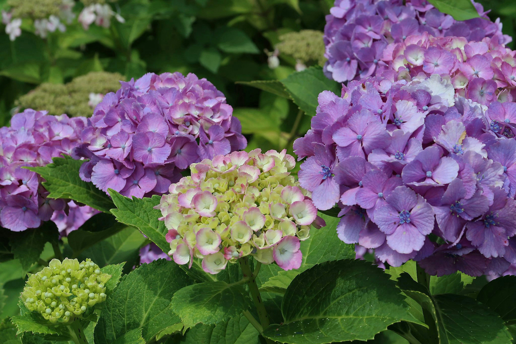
| est. distance the green stem at (255, 295) to the point at (131, 174) (cm) | 18.6 |
| est. distance the green leaf at (339, 304) to the cream and green hydrangea bloom at (238, 211) (cm) | 10.5 |
| est. distance the point at (78, 187) to the point at (400, 149) (cm) | 33.6 |
